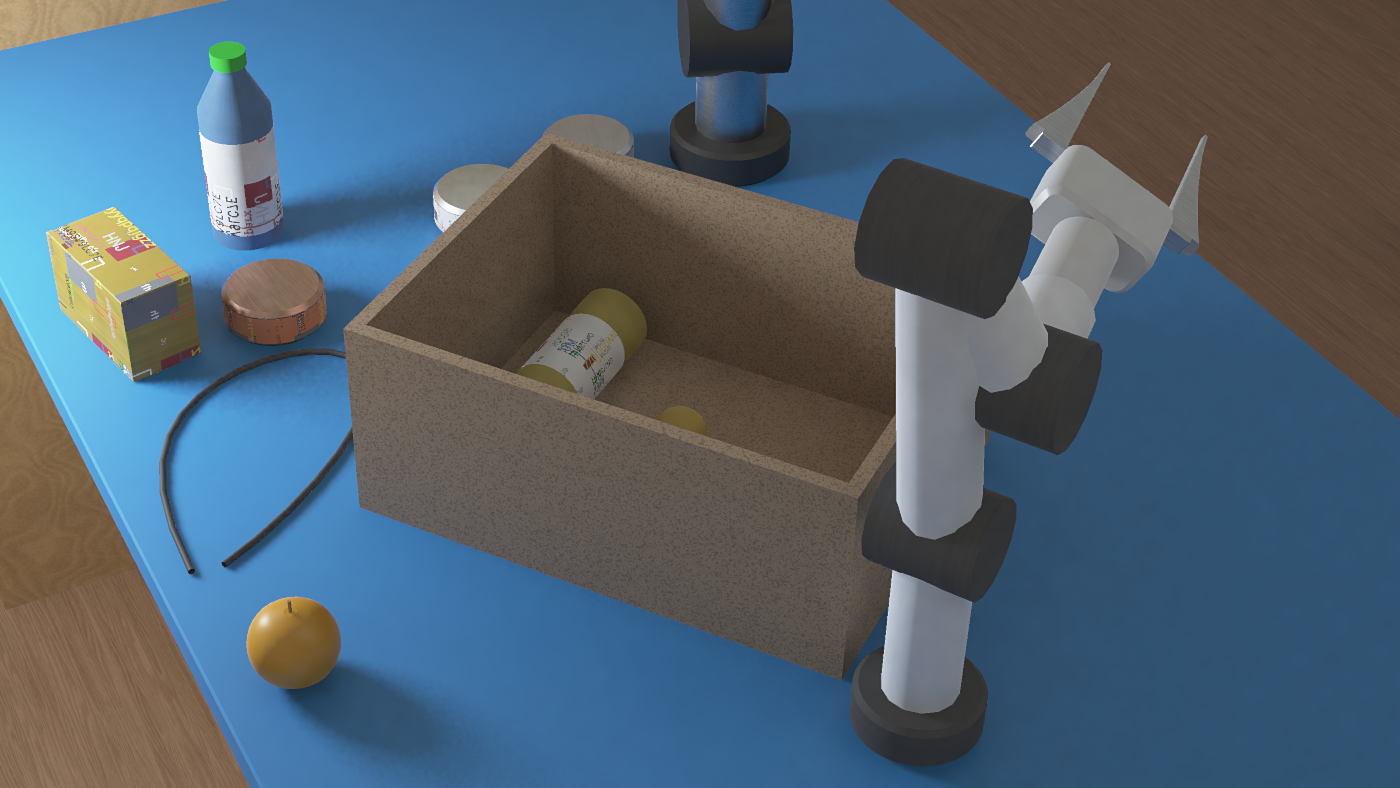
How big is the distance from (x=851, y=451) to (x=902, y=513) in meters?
0.36

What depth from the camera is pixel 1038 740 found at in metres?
1.55

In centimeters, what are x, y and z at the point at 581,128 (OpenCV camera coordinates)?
(-11.0, -24.6, 209.5)

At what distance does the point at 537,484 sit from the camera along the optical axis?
162.2 centimetres

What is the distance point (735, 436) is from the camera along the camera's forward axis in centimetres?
179.9

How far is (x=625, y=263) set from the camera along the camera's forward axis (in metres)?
1.86

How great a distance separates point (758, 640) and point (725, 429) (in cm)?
24.6

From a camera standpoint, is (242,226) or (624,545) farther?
(242,226)

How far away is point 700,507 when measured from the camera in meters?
1.56

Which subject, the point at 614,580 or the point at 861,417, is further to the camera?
the point at 861,417

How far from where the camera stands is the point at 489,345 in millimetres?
1826

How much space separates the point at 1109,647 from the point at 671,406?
41.3 cm

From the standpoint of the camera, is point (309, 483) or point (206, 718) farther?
point (206, 718)

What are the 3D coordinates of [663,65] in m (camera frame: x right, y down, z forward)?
(-0.036, -0.328, 2.258)

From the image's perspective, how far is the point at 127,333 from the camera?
180.9cm

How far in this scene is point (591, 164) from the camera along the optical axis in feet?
5.96

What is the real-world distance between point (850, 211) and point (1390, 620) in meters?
0.64
